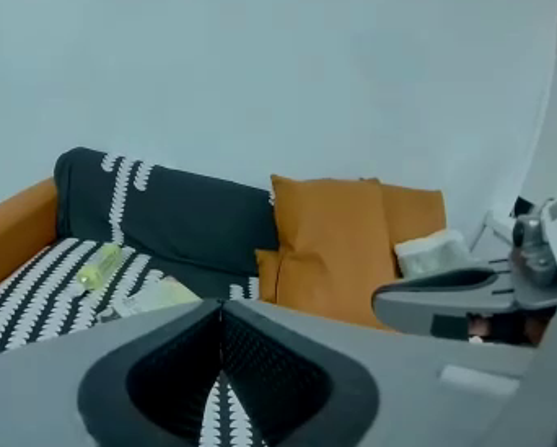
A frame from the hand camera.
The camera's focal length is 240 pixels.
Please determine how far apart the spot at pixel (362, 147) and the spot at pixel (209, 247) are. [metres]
0.641 metres
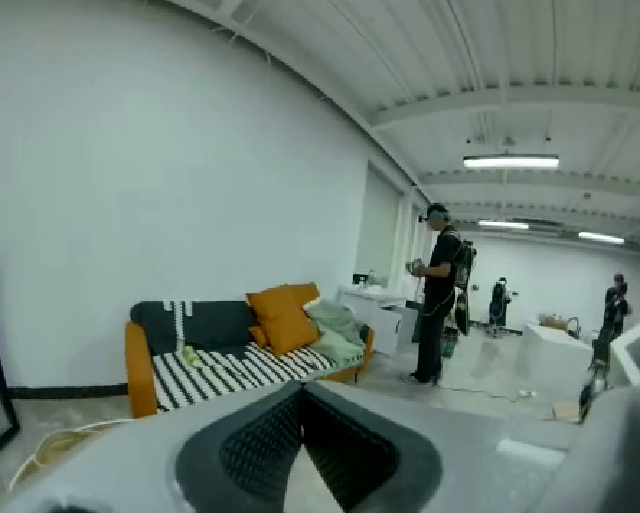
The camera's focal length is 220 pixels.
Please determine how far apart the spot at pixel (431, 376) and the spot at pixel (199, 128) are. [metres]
2.877 metres
